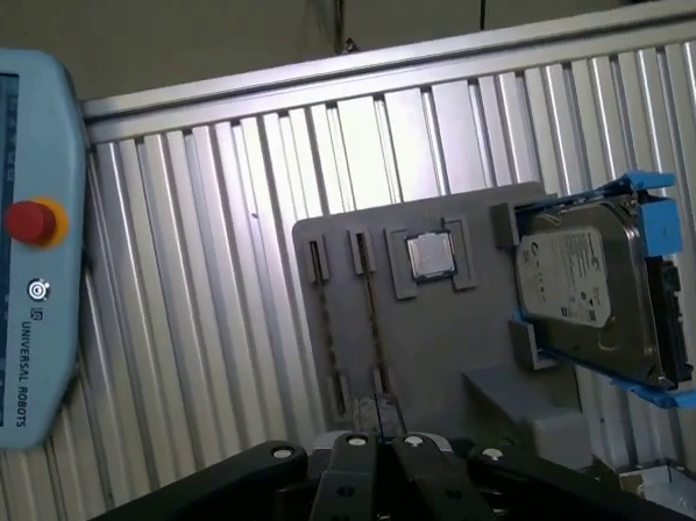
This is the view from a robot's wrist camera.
camera to point column 526, row 80 distance pls
(Unit: cm) Format: JSON -> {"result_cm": 38.0}
So which is further, point column 119, row 48 or point column 221, row 362? Format: JSON -> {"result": "point column 119, row 48"}
Identify whichever of point column 65, row 0 and point column 243, row 329 lies farther from the camera. Format: JSON -> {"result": "point column 65, row 0"}
Distance of point column 61, row 243 from the lens in cm? Format: JSON -> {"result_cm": 32.6}
